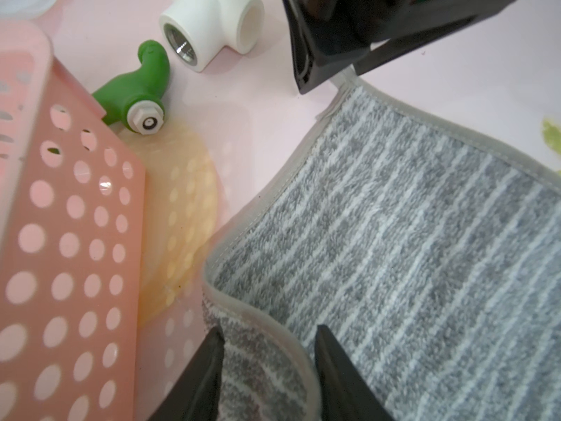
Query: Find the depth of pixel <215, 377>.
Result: 8.2 centimeters
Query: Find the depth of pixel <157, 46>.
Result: 16.0 centimeters
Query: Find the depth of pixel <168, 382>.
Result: 12.3 centimeters
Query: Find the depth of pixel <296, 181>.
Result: 14.8 centimeters
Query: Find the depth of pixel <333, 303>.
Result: 13.0 centimeters
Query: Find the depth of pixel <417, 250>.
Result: 13.5 centimeters
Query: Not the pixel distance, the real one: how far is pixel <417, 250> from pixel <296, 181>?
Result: 7.7 centimeters
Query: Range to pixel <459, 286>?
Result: 12.8 centimeters
